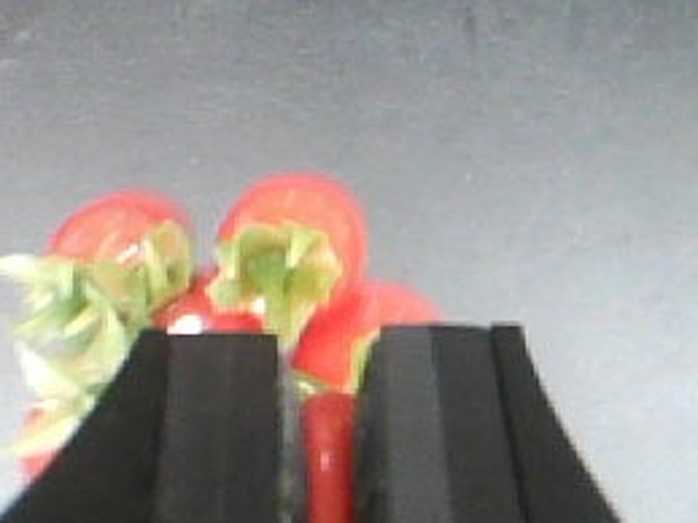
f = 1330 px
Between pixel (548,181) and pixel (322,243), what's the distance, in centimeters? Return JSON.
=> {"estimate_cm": 29.6}
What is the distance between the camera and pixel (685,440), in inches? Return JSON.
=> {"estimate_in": 18.9}
